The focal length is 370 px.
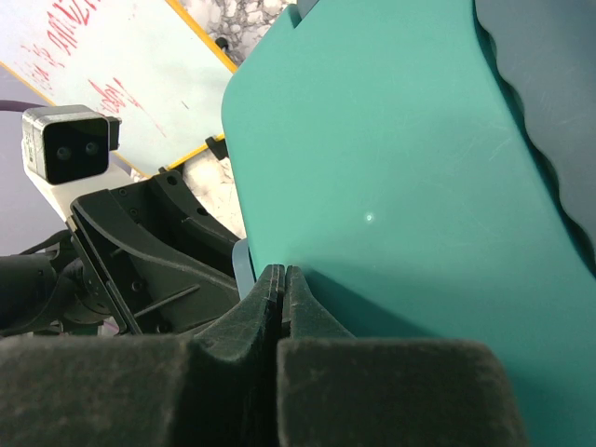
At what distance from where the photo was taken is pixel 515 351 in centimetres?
9.0

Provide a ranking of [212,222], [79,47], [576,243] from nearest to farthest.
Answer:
[576,243] → [212,222] → [79,47]

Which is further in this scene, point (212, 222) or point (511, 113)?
point (212, 222)

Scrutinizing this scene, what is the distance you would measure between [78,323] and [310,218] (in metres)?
0.251

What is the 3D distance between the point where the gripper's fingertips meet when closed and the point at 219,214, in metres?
0.366

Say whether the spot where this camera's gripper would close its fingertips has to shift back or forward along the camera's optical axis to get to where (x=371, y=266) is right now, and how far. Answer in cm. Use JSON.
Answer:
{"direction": "back", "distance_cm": 2.6}

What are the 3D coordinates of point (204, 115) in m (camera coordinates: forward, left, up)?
(0.423, 0.112, 0.129)

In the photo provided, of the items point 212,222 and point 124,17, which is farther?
point 124,17

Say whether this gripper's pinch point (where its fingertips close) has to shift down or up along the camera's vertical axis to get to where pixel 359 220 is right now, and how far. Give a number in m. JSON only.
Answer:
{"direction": "up", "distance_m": 0.022}

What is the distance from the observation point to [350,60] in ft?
0.422

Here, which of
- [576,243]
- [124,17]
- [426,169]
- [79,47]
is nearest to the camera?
[576,243]

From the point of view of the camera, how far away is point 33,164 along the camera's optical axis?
8.86 inches

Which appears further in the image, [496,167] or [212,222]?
[212,222]

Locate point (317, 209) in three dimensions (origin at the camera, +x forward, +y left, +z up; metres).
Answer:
(0.142, -0.006, 0.007)

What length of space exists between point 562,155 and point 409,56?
0.053 meters

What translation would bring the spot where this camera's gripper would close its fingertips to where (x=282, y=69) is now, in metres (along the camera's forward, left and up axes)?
(0.006, 0.002, 0.087)

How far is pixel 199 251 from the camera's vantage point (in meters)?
0.240

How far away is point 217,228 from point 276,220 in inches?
3.51

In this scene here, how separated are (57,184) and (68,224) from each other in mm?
29

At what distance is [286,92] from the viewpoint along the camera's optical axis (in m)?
0.154

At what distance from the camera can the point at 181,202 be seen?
24.4cm

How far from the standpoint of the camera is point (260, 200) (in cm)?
17.0

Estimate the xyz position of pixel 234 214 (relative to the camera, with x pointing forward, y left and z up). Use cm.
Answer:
(47.1, 8.6, 1.5)

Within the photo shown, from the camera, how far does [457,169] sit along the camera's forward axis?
0.332 ft

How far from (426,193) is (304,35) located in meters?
0.084

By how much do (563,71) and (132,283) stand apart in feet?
0.718

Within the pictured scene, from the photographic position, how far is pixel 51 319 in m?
0.266
